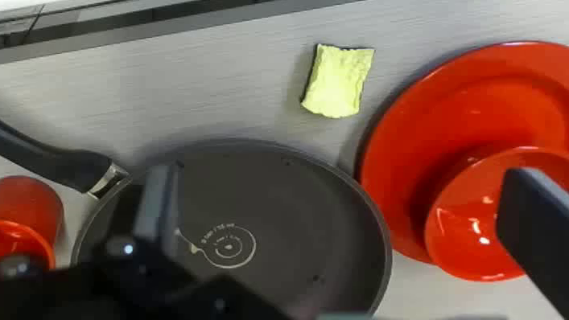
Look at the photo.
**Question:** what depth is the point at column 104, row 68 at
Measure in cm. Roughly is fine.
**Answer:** About 50 cm.

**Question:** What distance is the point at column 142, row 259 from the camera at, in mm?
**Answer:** The camera is 112 mm from the point at column 142, row 259.

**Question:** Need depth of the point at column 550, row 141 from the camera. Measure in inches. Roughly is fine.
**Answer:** Looks like 24 in.

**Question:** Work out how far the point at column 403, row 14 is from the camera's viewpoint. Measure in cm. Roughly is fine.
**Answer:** Around 52 cm.

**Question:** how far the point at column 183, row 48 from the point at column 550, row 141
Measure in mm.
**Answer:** roughly 365 mm

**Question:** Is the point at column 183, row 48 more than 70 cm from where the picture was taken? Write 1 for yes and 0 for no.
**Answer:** 0

